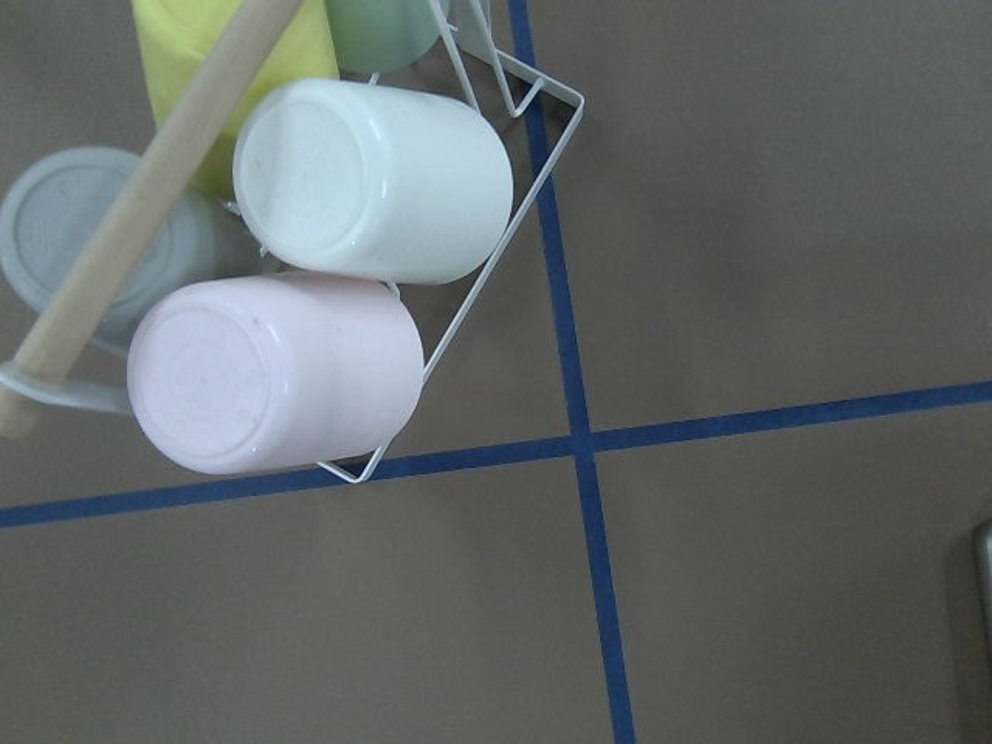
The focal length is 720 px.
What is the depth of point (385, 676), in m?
0.35
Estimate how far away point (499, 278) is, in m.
0.37
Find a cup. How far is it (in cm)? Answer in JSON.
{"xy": [374, 182], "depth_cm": 21.2}
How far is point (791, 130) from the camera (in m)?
0.37
